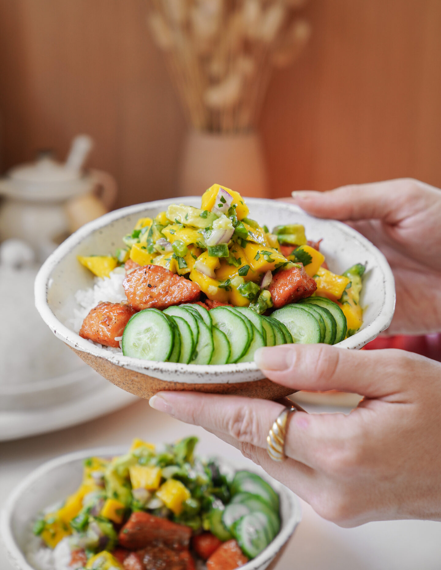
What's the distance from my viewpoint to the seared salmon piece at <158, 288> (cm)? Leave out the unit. 38.5
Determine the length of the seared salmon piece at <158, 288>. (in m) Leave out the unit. 0.038
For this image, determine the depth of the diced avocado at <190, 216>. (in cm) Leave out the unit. 40.2
